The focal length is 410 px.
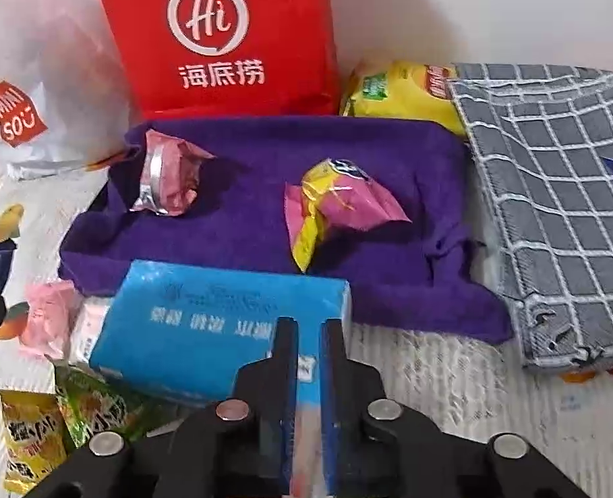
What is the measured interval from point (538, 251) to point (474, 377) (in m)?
0.10

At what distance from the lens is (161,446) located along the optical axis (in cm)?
7.2

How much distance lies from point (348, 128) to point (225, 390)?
28.8 cm

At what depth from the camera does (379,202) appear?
0.27 metres

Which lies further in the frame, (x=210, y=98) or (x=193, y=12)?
(x=210, y=98)

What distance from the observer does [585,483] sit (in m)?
0.18

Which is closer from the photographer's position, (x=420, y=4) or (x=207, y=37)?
(x=207, y=37)

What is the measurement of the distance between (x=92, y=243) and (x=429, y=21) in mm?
444

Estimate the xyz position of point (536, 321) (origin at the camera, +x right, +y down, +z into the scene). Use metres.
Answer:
(0.146, 0.048, 0.227)

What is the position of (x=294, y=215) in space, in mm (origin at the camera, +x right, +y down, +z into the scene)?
(-10, -28, 341)

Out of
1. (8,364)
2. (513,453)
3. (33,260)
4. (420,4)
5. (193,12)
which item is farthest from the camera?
(420,4)

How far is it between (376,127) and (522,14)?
0.826 ft

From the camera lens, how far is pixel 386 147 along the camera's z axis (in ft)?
1.29

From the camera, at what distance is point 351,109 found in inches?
16.02

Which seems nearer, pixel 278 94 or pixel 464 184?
pixel 464 184

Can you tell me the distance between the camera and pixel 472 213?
1.120 ft

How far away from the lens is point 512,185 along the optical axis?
285mm

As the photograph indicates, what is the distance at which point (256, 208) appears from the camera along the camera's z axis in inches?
14.58

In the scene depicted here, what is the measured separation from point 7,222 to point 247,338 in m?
0.40

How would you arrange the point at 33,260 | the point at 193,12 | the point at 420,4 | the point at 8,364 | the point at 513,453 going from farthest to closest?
the point at 420,4 > the point at 33,260 > the point at 193,12 > the point at 8,364 > the point at 513,453

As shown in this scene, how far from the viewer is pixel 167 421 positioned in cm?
25.1

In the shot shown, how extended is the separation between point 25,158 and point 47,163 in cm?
3.4

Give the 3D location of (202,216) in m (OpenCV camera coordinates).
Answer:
(-0.098, -0.030, 0.372)
